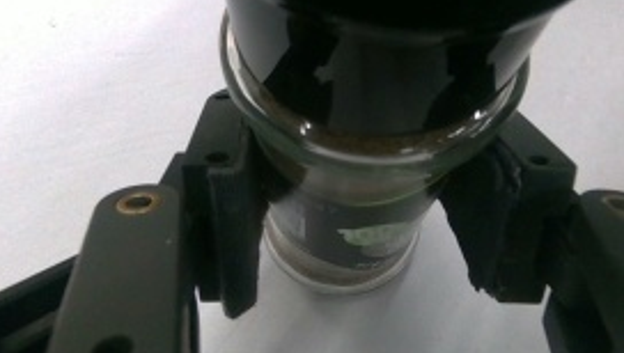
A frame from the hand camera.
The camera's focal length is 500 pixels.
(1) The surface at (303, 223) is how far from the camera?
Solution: 0.083 m
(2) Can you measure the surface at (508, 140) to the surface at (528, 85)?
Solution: 0.102 m
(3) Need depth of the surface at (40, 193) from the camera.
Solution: 0.142 m
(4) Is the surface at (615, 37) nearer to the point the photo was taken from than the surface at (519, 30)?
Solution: No
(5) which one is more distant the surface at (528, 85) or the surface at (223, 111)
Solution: The surface at (528, 85)
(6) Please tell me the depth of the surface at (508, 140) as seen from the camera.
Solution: 0.068 m
